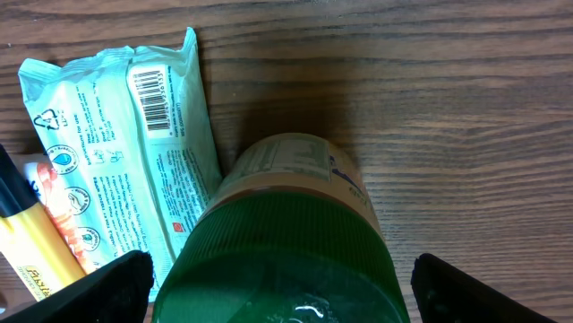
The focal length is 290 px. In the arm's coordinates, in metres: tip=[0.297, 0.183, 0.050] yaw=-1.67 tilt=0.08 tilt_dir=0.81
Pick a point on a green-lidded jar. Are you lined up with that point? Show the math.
Green-lidded jar: at (283, 261)
Spot straight below the gripper: (291, 187)
Offset right in the image ≈ 0.001 m
Offset up in the image ≈ 0.026 m (as if seen from straight overhead; perspective puts the point's pixel below the landing spot)
Image right, in the arm's axes = (cos(yaw), sin(yaw)) = (cos(-1.67), sin(-1.67)) = (-0.099, -0.995)
Image up, in the arm's axes = (-sin(yaw), cos(yaw)) = (0.995, -0.099)
Move = offset right * image right + offset up * image up = 0.001 * (-0.099, -0.995) + 0.026 * (0.995, -0.099) = (0.026, -0.004) m
Goal = tip + move = (0.297, 0.183) + (0.026, -0.004) = (0.323, 0.179) m
Distance to move = sqrt(0.026^2 + (-0.004)^2) = 0.026 m
Lined up (within 0.02 m)? 0.026 >= 0.02, so no
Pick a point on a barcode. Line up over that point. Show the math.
Barcode: at (149, 81)
Spot straight below the gripper: (291, 187)
Offset right in the image ≈ -0.058 m
Offset up in the image ≈ 0.054 m
Image right, in the arm's axes = (cos(yaw), sin(yaw)) = (cos(-1.67), sin(-1.67)) = (-0.099, -0.995)
Image up, in the arm's axes = (-sin(yaw), cos(yaw)) = (0.995, -0.099)
Move = offset right * image right + offset up * image up = -0.058 * (-0.099, -0.995) + 0.054 * (0.995, -0.099) = (0.059, 0.052) m
Goal = tip + move = (0.297, 0.183) + (0.059, 0.052) = (0.356, 0.235) m
Distance to move = sqrt(0.059^2 + 0.052^2) = 0.079 m
Lined up before moving (within 0.02 m)? 0.079 >= 0.02, so no
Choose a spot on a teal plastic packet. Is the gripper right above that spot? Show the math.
Teal plastic packet: at (116, 106)
Spot straight below the gripper: (291, 187)
Offset right in the image ≈ -0.073 m
Offset up in the image ≈ 0.044 m
Image right, in the arm's axes = (cos(yaw), sin(yaw)) = (cos(-1.67), sin(-1.67)) = (-0.099, -0.995)
Image up, in the arm's axes = (-sin(yaw), cos(yaw)) = (0.995, -0.099)
Move = offset right * image right + offset up * image up = -0.073 * (-0.099, -0.995) + 0.044 * (0.995, -0.099) = (0.051, 0.068) m
Goal = tip + move = (0.297, 0.183) + (0.051, 0.068) = (0.348, 0.251) m
Distance to move = sqrt(0.051^2 + 0.068^2) = 0.085 m
Lined up (within 0.02 m)? 0.085 >= 0.02, so no
